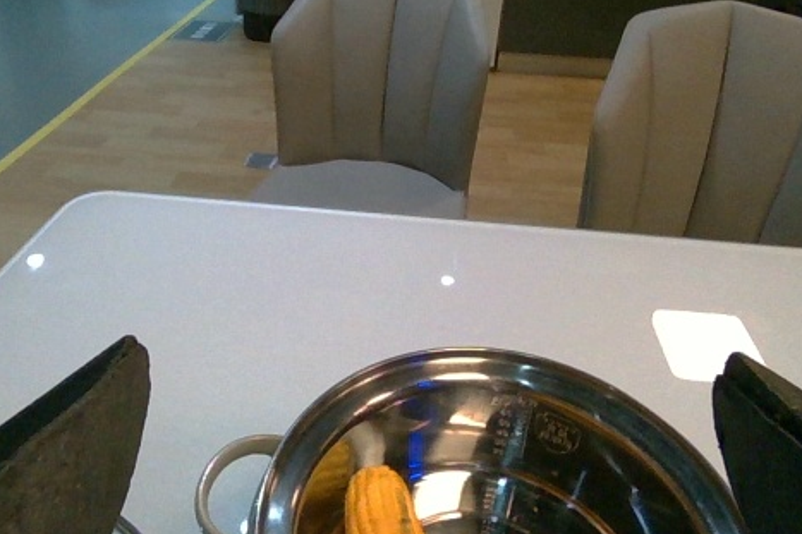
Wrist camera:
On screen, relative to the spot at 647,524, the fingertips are higher.
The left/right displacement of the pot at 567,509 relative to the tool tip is 11.3 centimeters to the right.
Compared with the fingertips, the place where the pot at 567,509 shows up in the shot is lower.
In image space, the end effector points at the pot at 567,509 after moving down.
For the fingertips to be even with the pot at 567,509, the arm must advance 19.2 centimeters.
